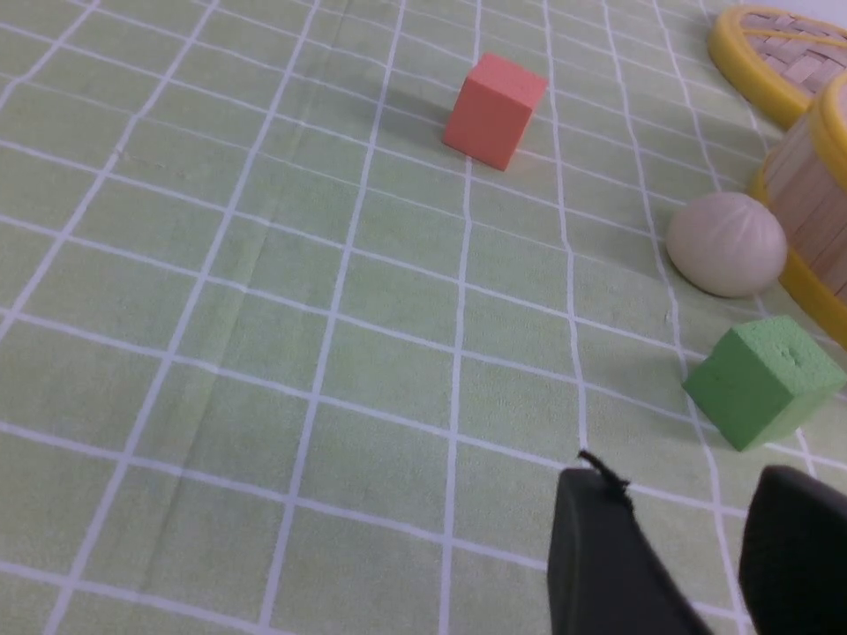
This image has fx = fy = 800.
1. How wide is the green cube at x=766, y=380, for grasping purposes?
about 5.0 centimetres
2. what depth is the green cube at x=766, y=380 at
about 29.8 centimetres
